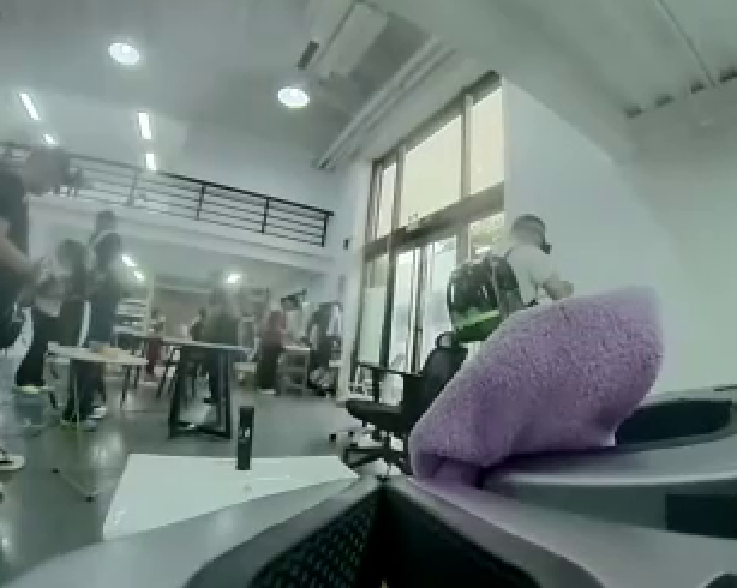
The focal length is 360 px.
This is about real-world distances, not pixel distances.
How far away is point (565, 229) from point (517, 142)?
107.4cm

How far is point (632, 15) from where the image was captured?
135.1cm

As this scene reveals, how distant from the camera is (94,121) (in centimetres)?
482.2

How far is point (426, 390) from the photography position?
7.872 feet

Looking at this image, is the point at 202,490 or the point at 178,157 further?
the point at 178,157

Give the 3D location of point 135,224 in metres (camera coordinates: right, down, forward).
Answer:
(-3.694, -1.120, 5.183)

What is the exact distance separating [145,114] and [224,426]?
5.405 meters

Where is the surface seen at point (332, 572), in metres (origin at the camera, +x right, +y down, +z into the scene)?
(-0.009, 0.067, 0.074)

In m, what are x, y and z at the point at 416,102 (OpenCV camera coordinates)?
(0.679, -2.759, 4.848)

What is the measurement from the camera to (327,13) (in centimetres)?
386.8

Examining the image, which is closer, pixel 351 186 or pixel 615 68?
pixel 615 68

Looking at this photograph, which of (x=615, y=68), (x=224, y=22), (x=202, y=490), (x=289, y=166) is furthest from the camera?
(x=289, y=166)

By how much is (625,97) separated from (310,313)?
501.7 cm

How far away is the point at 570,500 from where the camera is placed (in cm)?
8.3

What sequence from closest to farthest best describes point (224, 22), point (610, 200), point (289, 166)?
1. point (610, 200)
2. point (224, 22)
3. point (289, 166)

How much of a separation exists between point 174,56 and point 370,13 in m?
2.916

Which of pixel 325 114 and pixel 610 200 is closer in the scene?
pixel 610 200

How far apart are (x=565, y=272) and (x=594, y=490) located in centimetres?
286.9

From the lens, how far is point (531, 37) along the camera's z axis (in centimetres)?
161.0

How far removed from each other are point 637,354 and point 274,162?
686.1 centimetres

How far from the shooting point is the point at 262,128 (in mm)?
6071

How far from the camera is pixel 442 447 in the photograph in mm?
103

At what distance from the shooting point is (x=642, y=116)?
207.1cm
